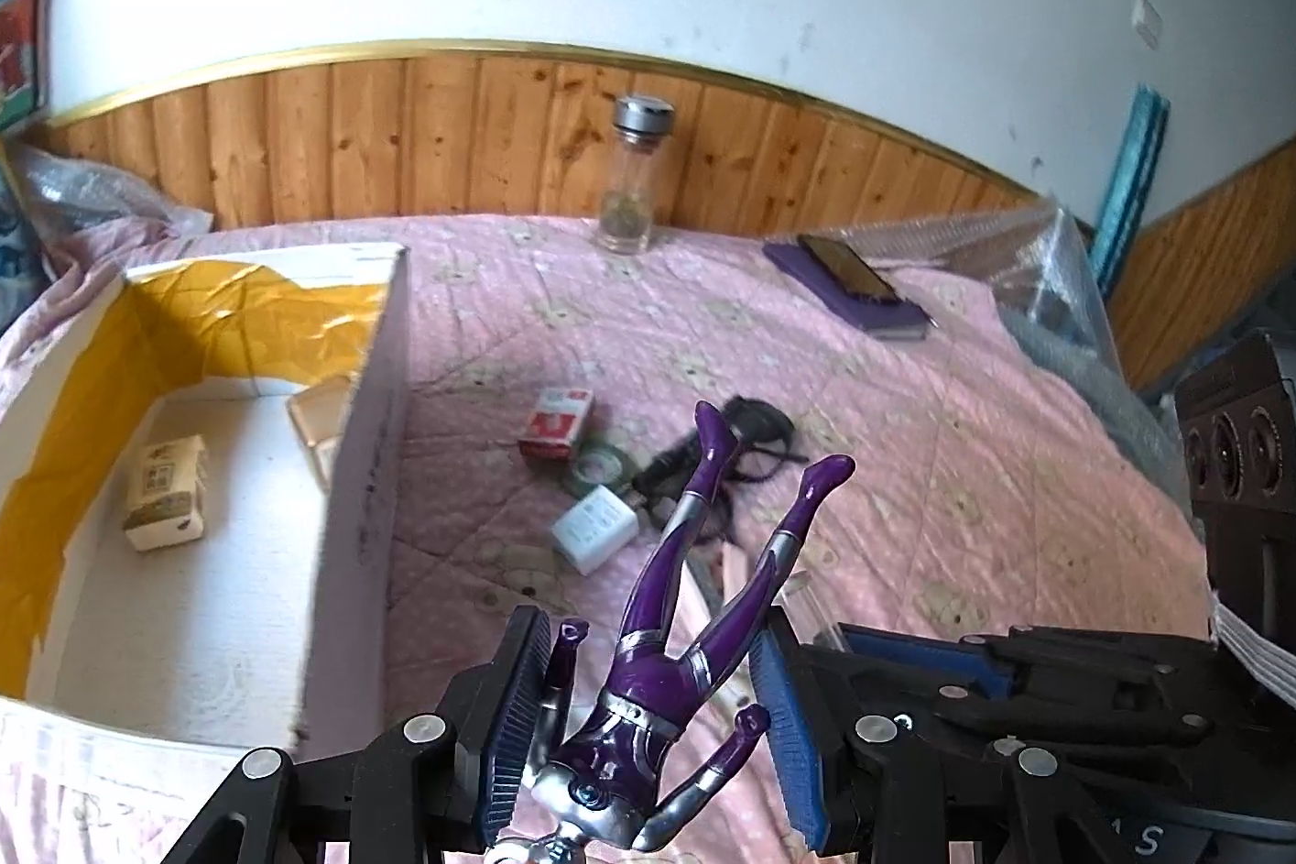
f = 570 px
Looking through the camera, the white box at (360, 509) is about 211 millimetres away.
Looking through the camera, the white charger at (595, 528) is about 309 millimetres away.
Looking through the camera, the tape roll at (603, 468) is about 368 millimetres away.
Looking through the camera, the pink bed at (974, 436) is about 502 millimetres away.
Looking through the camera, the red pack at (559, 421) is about 367 millimetres away.
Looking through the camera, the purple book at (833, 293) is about 632 millimetres away.
